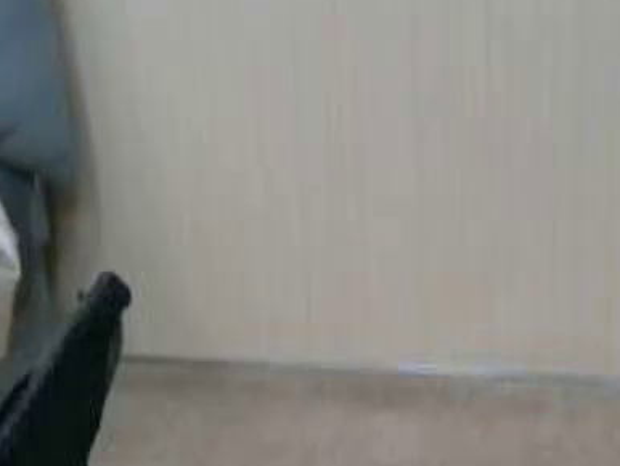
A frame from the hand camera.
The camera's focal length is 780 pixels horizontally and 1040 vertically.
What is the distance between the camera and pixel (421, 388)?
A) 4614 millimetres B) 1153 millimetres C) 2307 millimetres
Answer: B) 1153 millimetres
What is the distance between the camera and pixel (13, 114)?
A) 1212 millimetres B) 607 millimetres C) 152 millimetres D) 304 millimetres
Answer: A) 1212 millimetres
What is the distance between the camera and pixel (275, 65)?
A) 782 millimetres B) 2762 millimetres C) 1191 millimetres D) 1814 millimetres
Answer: C) 1191 millimetres
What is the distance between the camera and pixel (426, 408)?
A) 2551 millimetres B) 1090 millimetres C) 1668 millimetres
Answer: B) 1090 millimetres
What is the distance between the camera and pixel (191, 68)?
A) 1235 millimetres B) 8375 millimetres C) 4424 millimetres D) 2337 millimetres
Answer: A) 1235 millimetres
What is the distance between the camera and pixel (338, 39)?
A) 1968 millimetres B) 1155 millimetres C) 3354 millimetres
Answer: B) 1155 millimetres
